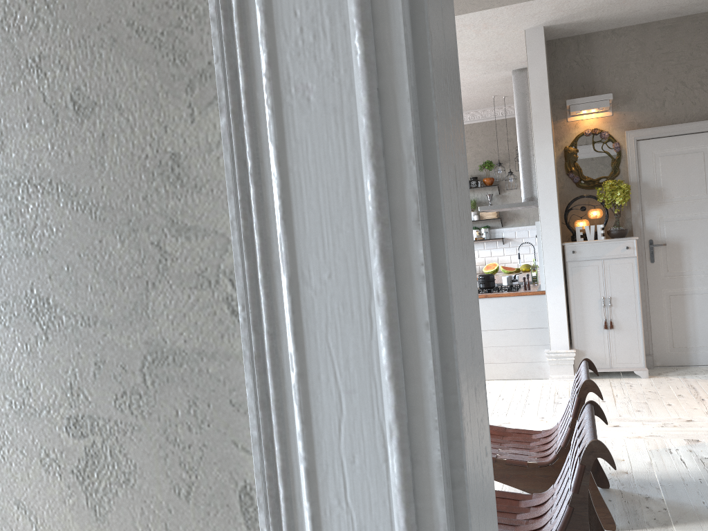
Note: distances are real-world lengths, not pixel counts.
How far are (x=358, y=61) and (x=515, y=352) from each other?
5.64 meters

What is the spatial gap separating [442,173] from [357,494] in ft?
1.04

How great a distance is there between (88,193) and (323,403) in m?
0.36

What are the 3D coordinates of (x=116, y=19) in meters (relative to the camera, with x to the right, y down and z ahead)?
(-0.29, -0.27, 0.67)

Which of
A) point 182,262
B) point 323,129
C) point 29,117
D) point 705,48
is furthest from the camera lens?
point 705,48

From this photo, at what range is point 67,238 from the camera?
704mm

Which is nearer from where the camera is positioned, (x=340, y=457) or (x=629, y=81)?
(x=340, y=457)

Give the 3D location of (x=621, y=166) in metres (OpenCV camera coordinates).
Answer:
(2.34, -0.96, 5.94)

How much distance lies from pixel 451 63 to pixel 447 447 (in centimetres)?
41

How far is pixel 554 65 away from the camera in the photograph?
239 inches

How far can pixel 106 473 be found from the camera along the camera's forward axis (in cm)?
71

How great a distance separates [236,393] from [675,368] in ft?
19.8

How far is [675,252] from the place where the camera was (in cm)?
583

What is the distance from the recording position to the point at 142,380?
684 mm

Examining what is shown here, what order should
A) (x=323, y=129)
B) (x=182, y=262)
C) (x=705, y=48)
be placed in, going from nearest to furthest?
(x=323, y=129) < (x=182, y=262) < (x=705, y=48)

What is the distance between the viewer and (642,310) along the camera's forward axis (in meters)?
5.91

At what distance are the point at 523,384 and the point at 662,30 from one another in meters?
3.58

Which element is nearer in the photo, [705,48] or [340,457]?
[340,457]

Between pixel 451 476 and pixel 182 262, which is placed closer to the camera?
pixel 451 476

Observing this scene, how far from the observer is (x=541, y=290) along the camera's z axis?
19.1ft

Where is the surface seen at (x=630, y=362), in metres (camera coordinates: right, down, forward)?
(2.30, 0.89, 5.63)

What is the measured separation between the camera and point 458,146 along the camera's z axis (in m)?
0.68

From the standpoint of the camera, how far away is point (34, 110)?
708 millimetres
